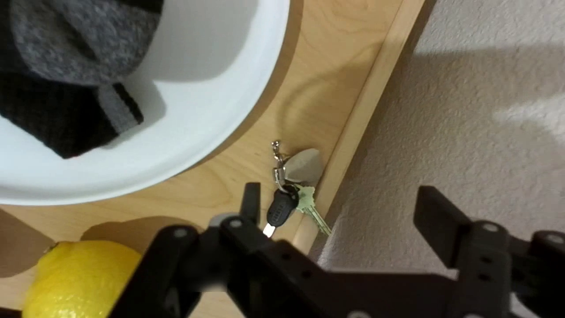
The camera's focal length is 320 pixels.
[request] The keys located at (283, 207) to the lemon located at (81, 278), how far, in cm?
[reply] around 13.2 centimeters
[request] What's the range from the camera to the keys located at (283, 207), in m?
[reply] around 0.243 meters
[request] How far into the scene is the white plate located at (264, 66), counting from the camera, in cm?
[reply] around 20.8 centimeters
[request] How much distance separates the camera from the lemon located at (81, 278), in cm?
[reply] around 16.1 centimeters
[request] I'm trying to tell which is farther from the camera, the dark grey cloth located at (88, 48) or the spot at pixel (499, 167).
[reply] the spot at pixel (499, 167)
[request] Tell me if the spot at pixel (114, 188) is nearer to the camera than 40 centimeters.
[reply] yes
